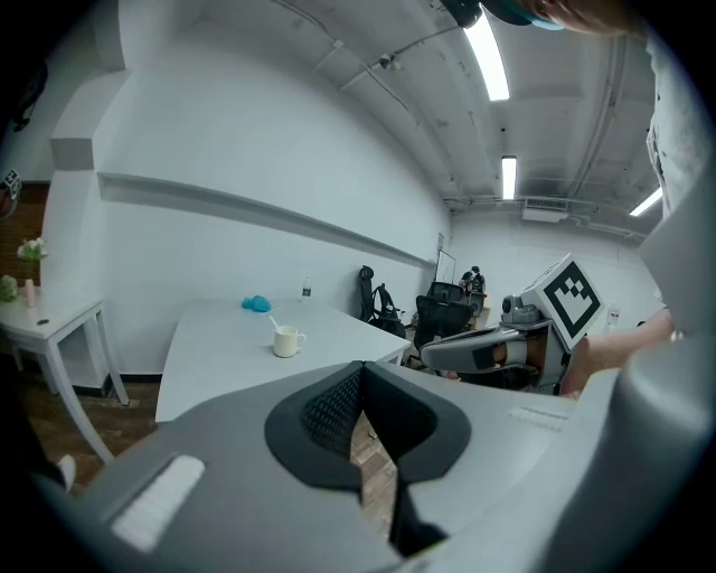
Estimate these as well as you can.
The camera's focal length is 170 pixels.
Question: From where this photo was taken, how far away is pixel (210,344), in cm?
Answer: It's 47.3 centimetres away.

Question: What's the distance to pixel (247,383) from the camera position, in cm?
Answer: 36.8 centimetres.

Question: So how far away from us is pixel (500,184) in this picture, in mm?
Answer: Around 2389 millimetres.

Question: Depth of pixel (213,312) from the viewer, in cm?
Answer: I'd estimate 72.9 centimetres.

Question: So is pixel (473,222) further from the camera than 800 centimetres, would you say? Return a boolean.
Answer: false

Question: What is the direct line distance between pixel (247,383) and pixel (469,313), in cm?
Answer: 144.8 centimetres

